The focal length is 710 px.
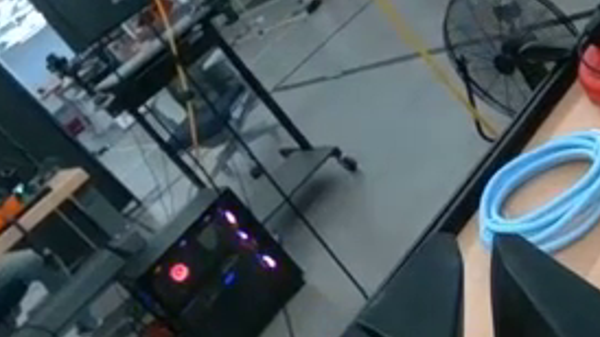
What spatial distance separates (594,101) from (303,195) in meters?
3.156

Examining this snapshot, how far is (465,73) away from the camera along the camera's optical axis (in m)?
2.854

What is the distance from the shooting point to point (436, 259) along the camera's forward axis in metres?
0.095

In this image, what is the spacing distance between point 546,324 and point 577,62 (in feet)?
2.308

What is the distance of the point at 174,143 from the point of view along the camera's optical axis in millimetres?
3524

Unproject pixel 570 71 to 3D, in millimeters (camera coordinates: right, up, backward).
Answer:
(285, 102, -710)

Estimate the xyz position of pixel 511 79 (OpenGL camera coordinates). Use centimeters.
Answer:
(81.5, 34.0, -263.2)

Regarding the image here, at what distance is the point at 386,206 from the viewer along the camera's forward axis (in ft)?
10.180

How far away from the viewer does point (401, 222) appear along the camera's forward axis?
9.548 feet

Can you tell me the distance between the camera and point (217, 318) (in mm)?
2927

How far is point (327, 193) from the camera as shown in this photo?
361.7cm

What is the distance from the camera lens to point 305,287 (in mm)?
3035

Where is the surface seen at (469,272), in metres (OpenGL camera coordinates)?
(0.140, -0.085, -0.570)

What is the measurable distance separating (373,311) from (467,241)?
1.805 ft

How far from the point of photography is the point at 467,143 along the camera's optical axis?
3.091 metres
